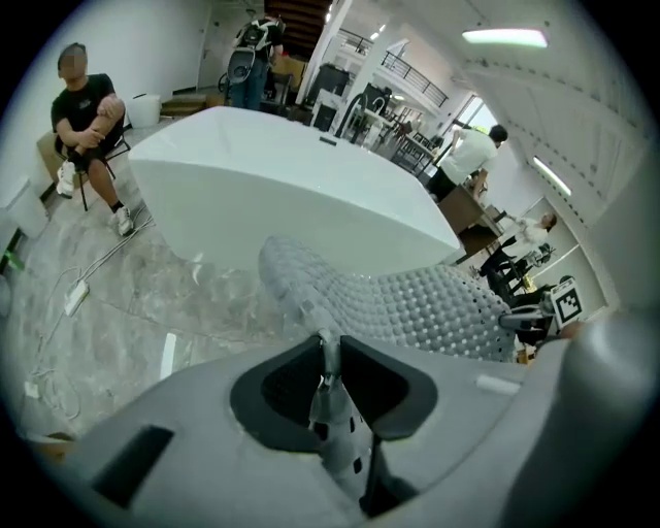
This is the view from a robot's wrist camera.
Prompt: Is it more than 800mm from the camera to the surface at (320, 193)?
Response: No.

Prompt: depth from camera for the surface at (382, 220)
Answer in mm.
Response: 512mm, roughly.

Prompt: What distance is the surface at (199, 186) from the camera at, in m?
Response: It's roughly 0.358m from the lens.

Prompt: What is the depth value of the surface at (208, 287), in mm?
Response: The camera is 669mm from the surface at (208, 287).

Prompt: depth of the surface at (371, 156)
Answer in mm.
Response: Looks like 914mm.

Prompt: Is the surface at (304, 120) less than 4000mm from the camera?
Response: Yes.

